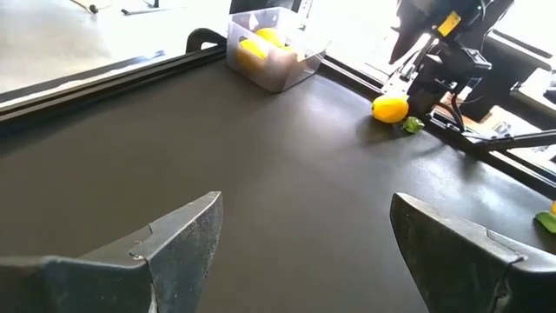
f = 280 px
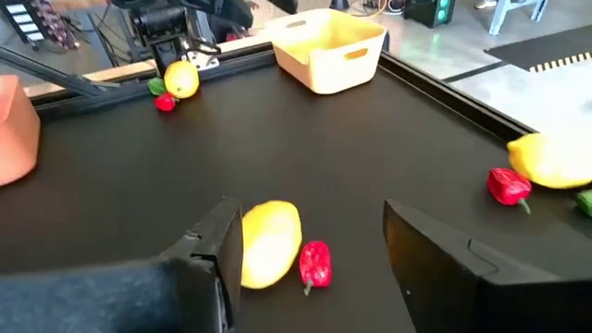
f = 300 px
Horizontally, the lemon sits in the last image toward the left.
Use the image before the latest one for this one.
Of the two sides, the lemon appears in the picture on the right.
